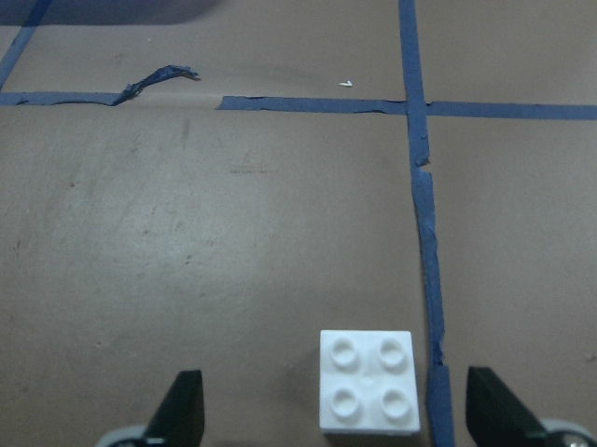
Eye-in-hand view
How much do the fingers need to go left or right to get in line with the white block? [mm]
right 11
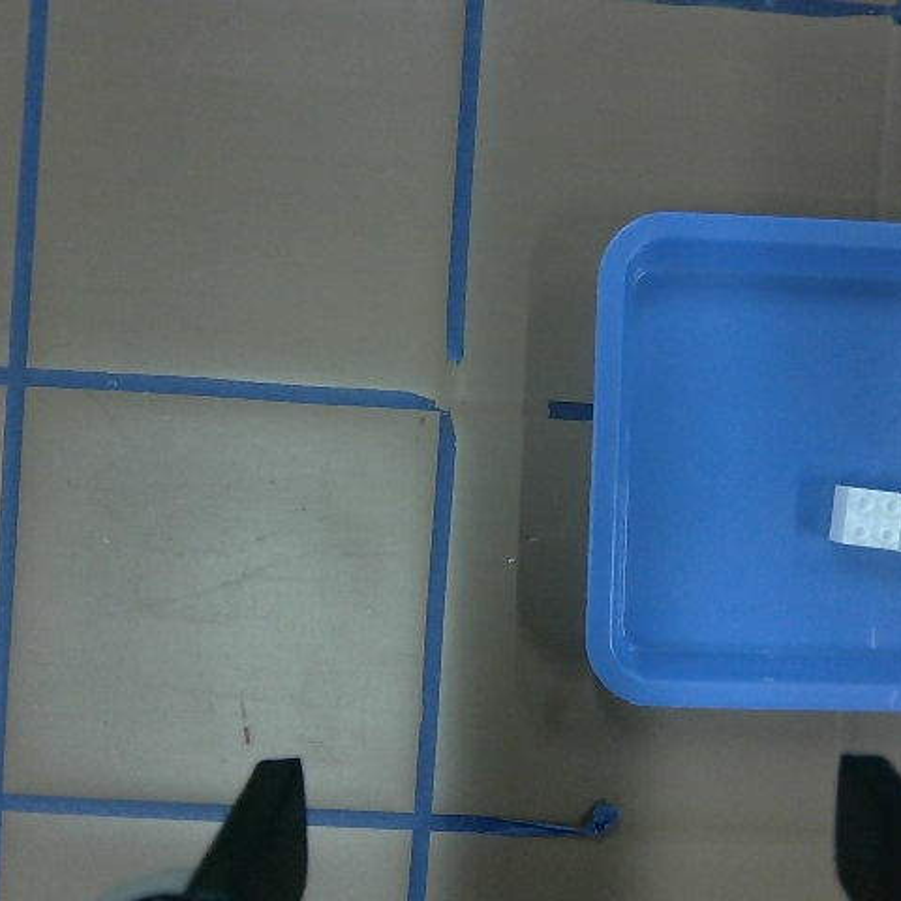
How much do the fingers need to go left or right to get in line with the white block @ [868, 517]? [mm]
right 187
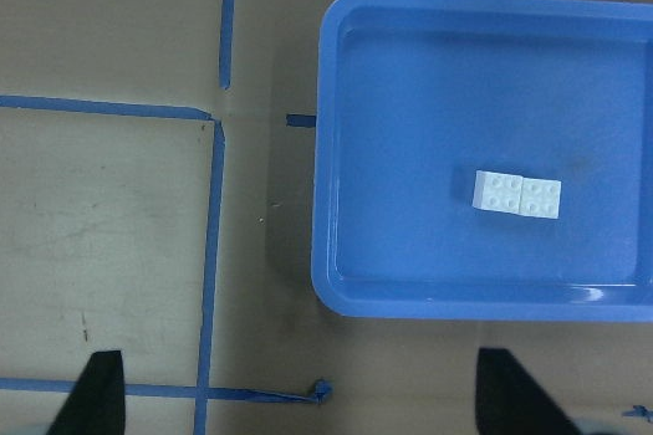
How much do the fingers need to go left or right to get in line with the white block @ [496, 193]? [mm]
right 187
